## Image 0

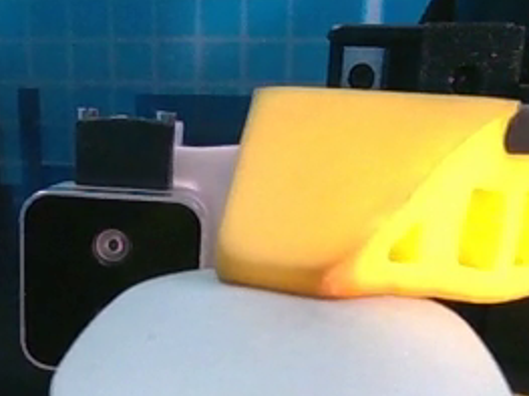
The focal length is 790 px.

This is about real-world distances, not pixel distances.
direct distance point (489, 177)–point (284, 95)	2.7 centimetres
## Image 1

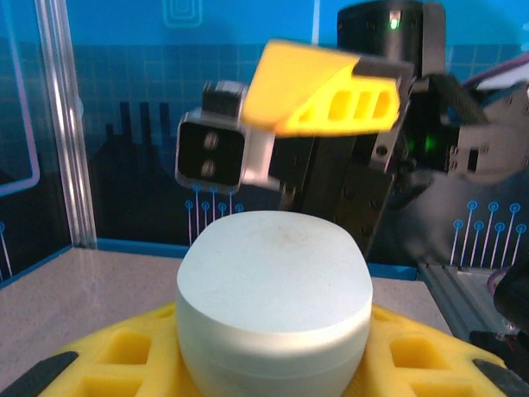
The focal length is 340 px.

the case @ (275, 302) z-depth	5.6 centimetres
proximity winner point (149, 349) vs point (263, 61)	Point (149, 349)
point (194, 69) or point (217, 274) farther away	Point (194, 69)
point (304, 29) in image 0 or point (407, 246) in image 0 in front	Point (407, 246) in image 0
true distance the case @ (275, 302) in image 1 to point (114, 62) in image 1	73.4 centimetres
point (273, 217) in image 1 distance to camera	9.0 centimetres
